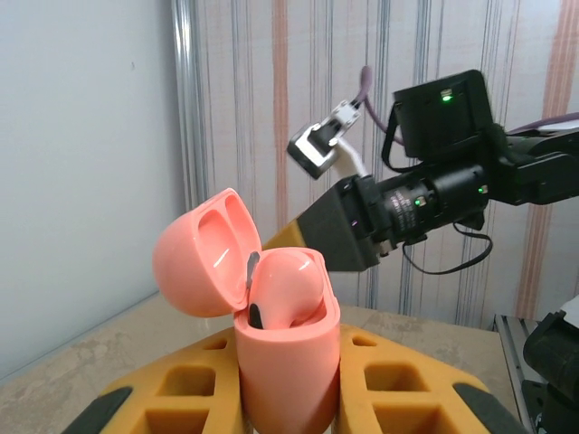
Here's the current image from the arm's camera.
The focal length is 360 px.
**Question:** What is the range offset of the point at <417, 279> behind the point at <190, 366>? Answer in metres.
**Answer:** 0.699 m

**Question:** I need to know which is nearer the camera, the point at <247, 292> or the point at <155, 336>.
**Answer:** the point at <247, 292>

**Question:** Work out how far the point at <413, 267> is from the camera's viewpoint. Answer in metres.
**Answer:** 0.766 m

